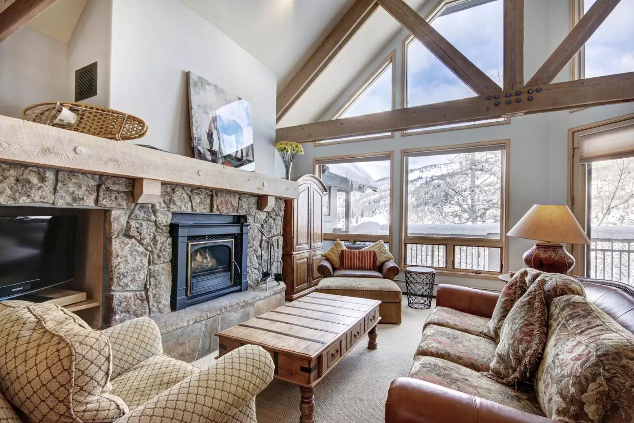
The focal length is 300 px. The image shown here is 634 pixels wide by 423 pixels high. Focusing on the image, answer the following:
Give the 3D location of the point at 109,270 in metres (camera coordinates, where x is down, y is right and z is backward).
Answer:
(0.42, -1.49, -2.13)

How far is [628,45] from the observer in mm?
3266

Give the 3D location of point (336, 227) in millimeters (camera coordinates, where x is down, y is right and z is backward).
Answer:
(321, 381, -5809)

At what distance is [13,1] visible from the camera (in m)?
1.76

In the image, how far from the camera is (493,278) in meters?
4.53

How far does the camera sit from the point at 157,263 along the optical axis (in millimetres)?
2448

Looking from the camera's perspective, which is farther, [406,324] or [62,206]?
[406,324]

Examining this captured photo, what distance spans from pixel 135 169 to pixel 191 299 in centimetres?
129

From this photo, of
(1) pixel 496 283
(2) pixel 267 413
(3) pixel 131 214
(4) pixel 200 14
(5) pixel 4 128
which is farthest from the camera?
(1) pixel 496 283

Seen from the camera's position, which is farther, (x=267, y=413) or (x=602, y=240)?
(x=602, y=240)

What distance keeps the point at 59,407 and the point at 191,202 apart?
2.06 m

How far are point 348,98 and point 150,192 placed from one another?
4.20m

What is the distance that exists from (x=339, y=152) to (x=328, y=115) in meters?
0.74

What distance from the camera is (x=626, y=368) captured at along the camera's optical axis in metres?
0.91

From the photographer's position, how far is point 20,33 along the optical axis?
2235 millimetres

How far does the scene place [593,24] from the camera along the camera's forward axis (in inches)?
116

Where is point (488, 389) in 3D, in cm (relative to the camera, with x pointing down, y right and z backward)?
(84, 81, -140)

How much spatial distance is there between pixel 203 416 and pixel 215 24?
342cm

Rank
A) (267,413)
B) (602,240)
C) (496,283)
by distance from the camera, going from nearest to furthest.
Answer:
1. (267,413)
2. (602,240)
3. (496,283)

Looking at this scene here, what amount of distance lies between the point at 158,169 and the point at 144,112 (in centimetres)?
57

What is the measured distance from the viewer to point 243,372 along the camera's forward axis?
107 centimetres

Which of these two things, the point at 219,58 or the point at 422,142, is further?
the point at 422,142

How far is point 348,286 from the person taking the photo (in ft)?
11.8
